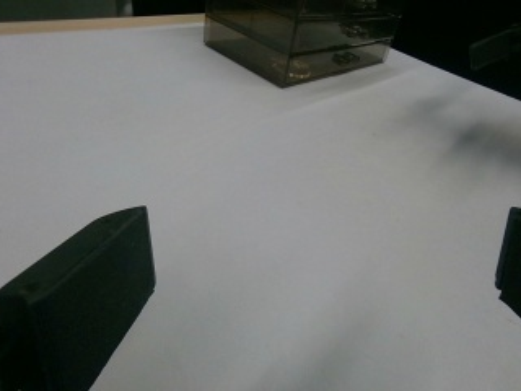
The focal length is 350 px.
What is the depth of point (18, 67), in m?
0.294
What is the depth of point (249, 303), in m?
0.175
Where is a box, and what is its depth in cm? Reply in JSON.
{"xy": [302, 36], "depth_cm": 35.0}
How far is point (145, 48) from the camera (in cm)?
37.9
